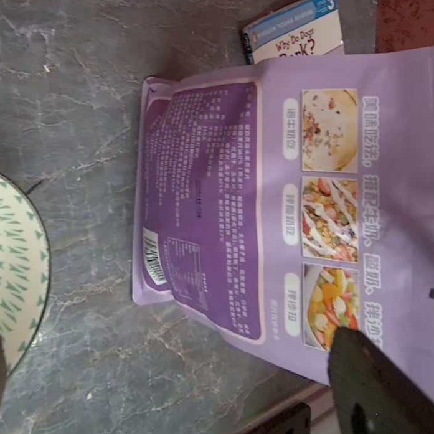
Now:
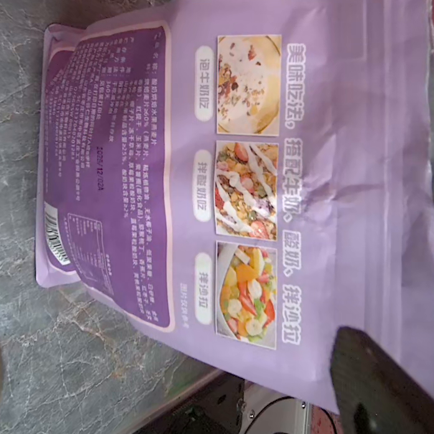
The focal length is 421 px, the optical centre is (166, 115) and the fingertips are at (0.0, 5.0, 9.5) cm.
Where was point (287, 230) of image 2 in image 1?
[367, 254]
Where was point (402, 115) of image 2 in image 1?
out of view
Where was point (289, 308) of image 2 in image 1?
[371, 322]
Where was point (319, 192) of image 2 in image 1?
[395, 221]
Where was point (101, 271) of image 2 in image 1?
[197, 288]
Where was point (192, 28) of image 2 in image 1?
[279, 83]
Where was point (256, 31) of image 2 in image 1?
[335, 86]
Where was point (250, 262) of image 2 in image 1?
[334, 281]
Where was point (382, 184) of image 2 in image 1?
out of view
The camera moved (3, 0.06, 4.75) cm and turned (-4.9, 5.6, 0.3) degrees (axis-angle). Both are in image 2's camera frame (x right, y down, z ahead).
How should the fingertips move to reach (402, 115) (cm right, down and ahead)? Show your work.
Same point in image 1: out of view, so can't triangulate
Depth ≈ 15.6 cm
Right of the camera = (x - centre x) · depth / focal length = (402 - 166) · 15.6 / 421 = 8.7 cm
Down from the camera = (y - centre y) · depth / focal length = (115 - 115) · 15.6 / 421 = 0.0 cm
Offset = (right, down, depth) - fingertips = (8.7, 0.0, 15.6) - (0.0, 5.0, 9.5) = (8.7, -5.0, 6.1) cm
If I closed now, would that point be between the fingertips? no
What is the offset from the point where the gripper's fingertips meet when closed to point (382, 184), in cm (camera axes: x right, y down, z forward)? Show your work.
Same point in image 1: out of view, so can't triangulate
Depth ≈ 15.7 cm
Right of the camera ≈ 8.1 cm
Down from the camera ≈ 2.4 cm
Offset = (right, down, depth) - fingertips = (8.1, 2.4, 15.7) - (0.0, 5.0, 9.5) = (8.1, -2.6, 6.2) cm
If I closed now, would that point be between the fingertips? no
